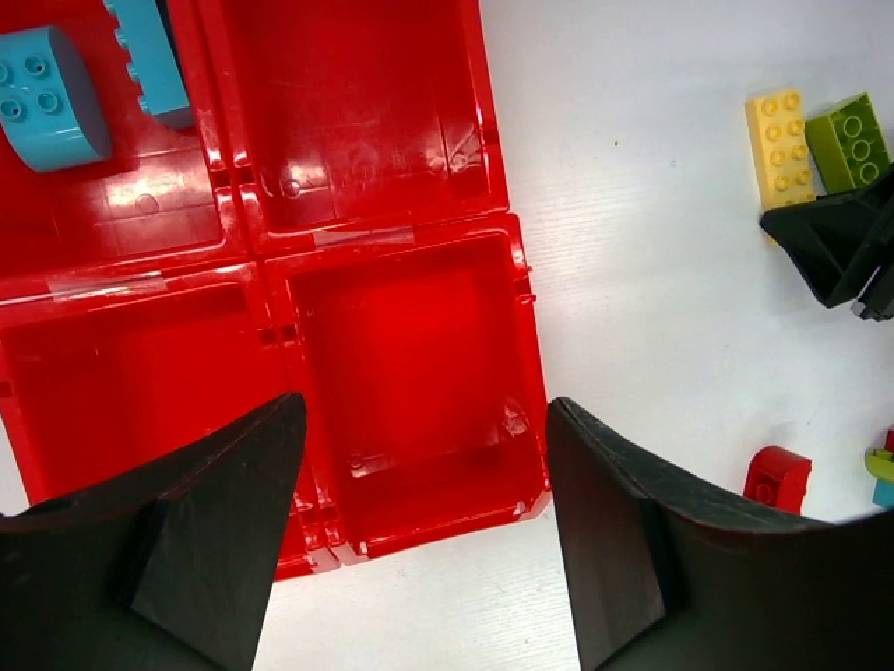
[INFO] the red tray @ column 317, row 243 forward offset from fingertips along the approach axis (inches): 4
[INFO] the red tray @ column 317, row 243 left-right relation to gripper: left
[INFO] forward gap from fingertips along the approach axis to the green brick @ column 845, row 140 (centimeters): 24
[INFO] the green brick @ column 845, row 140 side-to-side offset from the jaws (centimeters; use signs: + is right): 26
